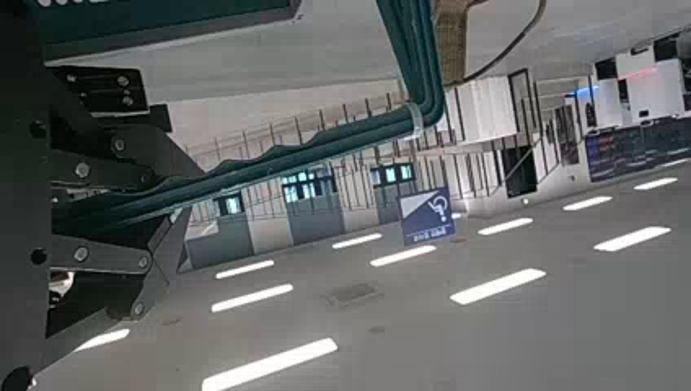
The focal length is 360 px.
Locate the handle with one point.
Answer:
(310, 163)

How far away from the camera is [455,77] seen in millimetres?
1768

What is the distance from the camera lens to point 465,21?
1.669 metres

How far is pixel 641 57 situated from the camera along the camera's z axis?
16.472ft
